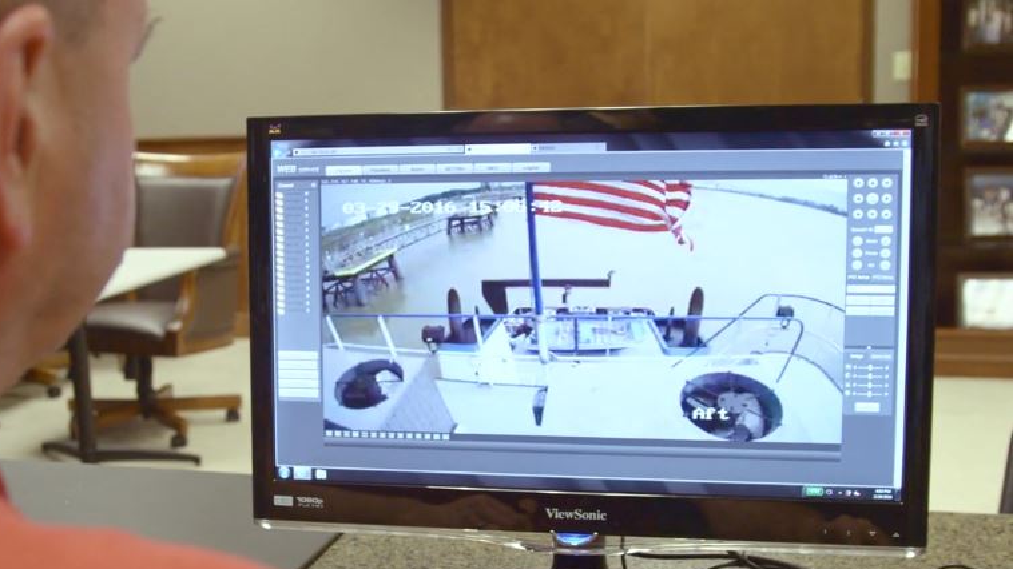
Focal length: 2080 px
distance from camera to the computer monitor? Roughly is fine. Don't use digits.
One hundred fifty-two centimetres.

